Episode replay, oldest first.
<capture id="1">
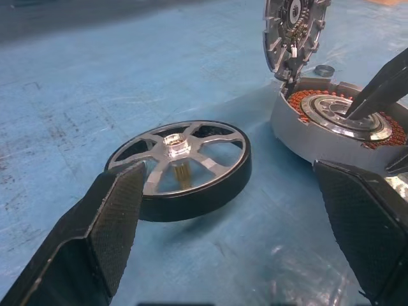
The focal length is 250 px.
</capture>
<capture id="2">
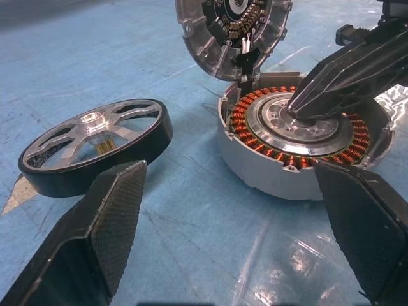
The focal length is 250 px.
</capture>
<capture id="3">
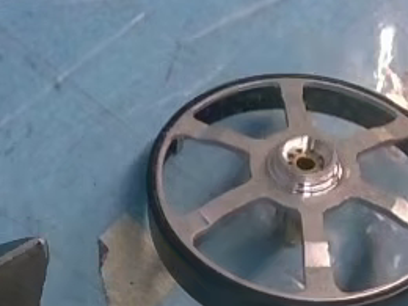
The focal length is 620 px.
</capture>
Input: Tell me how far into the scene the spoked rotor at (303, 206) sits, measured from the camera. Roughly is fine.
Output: 16 centimetres
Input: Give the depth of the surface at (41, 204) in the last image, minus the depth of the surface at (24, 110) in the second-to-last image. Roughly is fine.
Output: -3 centimetres
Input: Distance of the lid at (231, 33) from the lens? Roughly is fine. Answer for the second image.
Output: 15 centimetres
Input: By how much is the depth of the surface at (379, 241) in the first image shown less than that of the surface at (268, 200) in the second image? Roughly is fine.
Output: 7 centimetres
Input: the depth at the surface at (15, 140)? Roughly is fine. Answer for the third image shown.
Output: 18 centimetres
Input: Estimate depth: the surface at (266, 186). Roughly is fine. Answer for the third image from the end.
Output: 16 centimetres
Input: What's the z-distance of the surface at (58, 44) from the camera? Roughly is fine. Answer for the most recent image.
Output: 20 centimetres
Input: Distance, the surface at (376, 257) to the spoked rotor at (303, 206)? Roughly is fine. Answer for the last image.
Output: 4 centimetres
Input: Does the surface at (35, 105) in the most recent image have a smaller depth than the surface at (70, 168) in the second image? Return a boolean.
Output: False
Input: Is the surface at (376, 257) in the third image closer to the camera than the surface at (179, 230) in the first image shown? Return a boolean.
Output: False
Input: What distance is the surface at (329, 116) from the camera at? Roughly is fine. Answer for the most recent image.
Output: 21 centimetres
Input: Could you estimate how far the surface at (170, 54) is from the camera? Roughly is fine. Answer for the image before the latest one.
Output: 27 centimetres
